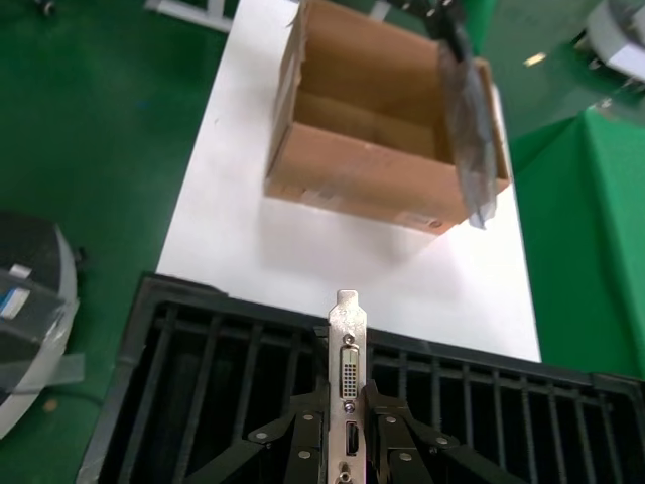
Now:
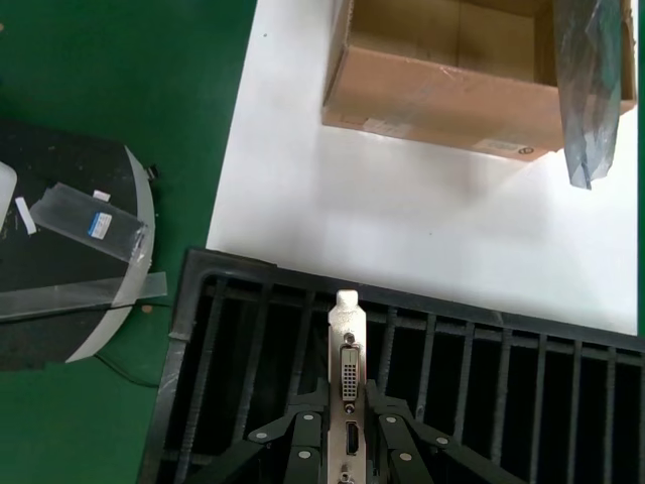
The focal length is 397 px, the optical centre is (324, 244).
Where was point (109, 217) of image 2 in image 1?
[26, 293]
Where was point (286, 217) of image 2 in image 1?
[229, 274]
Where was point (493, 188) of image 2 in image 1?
[412, 254]
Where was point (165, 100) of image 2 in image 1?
[101, 187]
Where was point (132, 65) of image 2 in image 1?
[70, 153]
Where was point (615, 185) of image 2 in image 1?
[504, 255]
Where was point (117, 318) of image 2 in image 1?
[14, 412]
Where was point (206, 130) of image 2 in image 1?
[140, 217]
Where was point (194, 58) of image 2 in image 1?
[134, 152]
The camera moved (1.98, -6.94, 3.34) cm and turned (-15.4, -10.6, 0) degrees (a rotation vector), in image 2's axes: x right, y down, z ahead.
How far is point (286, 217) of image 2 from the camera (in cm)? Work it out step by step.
Match in image 1: (229, 274)
Lens distortion: small
Without the rotation = (229, 274) rotated by (15.4, 10.6, 0) degrees = (304, 167)
Disparity in y = 167 − 217 = -50 px
Pixels from centre = 167 − 244 = -77 px
Depth = (focal length × move down − pixels from centre × move ahead) / disparity = (397 × (-6.94) − (-77) × 3.34) / (-50) = (-2755.18 − (-257.18)) / (-50) = -2498 / (-50) = 50.0 cm
